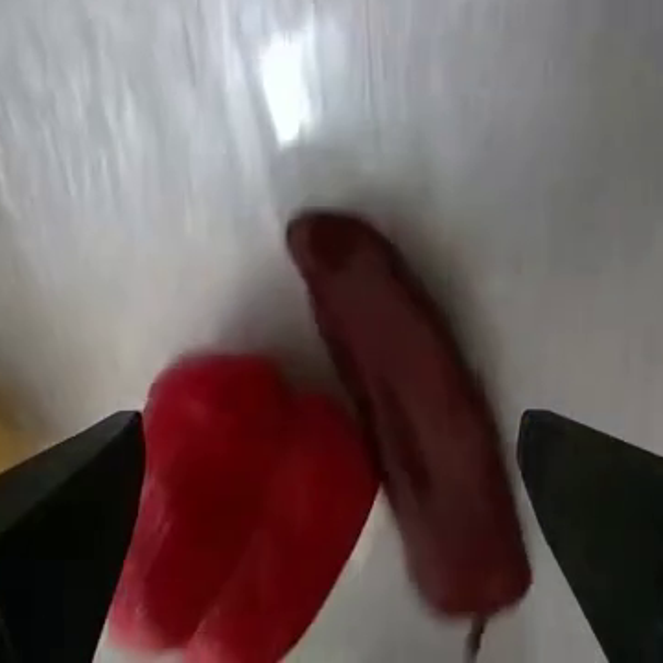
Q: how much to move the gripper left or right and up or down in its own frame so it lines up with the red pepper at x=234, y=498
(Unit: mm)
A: Left by 20 mm; down by 25 mm.
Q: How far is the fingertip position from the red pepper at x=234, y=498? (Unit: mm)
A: 37 mm.
